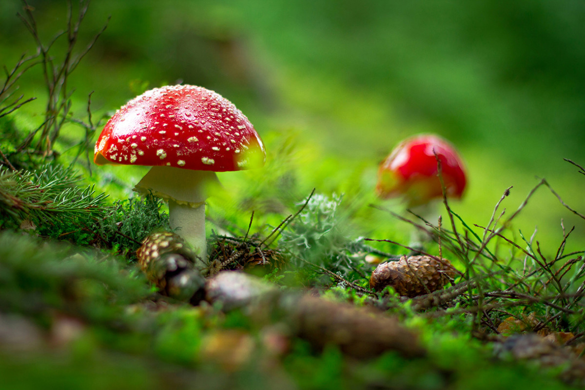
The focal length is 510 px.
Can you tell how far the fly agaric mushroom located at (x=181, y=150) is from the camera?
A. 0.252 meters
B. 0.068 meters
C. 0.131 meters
A. 0.252 meters
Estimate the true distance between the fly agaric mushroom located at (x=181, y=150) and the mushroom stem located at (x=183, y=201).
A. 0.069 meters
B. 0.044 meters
B. 0.044 meters
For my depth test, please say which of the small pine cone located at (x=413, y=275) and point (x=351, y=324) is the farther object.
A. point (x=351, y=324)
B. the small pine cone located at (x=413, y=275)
B. the small pine cone located at (x=413, y=275)
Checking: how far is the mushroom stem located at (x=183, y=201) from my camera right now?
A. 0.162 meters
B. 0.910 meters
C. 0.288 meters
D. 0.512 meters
C. 0.288 meters
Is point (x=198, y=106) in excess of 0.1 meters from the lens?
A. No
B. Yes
B. Yes
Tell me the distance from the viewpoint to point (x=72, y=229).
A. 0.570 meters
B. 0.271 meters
B. 0.271 meters
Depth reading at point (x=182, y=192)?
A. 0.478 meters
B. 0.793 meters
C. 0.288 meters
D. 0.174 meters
C. 0.288 meters
